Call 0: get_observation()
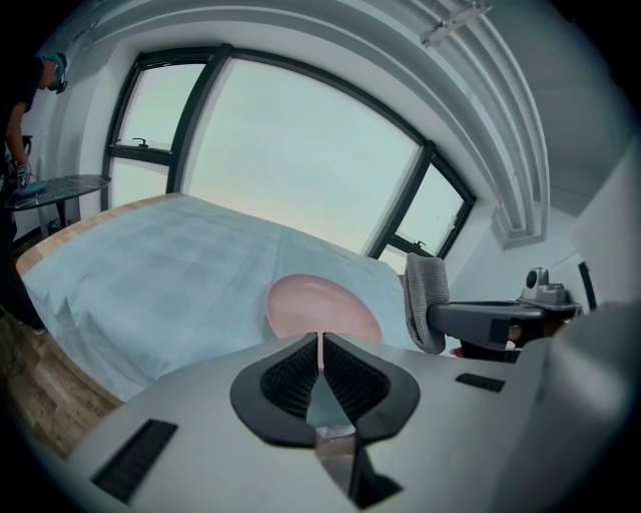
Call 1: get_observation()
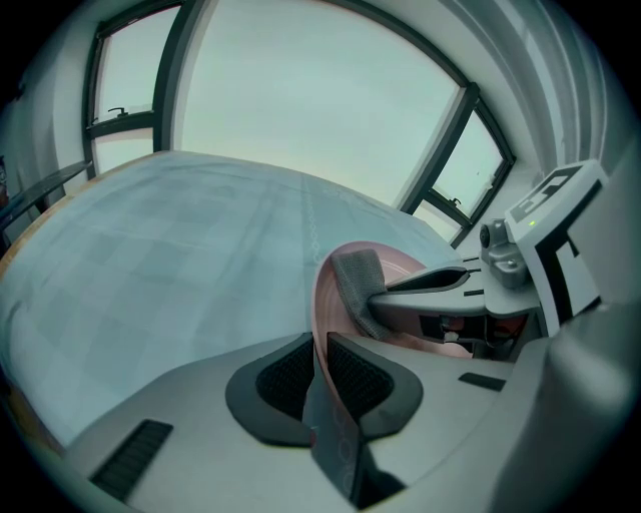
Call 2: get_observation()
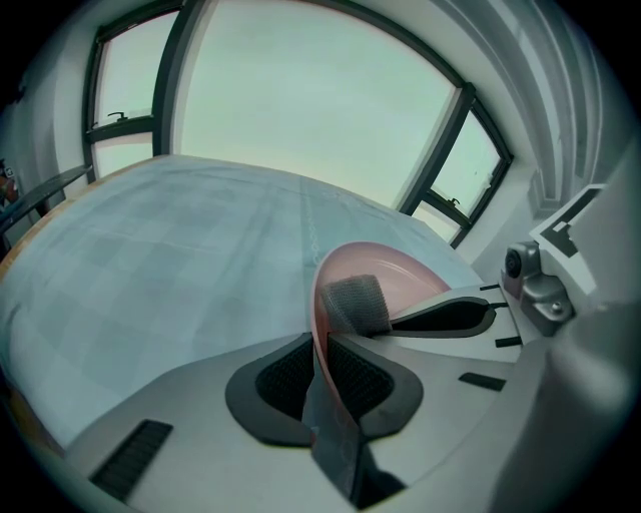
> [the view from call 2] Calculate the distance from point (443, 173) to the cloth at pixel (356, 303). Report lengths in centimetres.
131.2cm.
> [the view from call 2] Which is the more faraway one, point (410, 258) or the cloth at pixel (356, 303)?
Point (410, 258).
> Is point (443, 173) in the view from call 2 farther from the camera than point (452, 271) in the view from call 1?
Yes.
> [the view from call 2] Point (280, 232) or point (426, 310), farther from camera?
Point (280, 232).
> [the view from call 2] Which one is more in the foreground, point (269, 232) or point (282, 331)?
Point (282, 331).
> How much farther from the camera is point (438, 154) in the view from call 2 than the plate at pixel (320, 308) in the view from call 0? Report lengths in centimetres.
36.1cm.
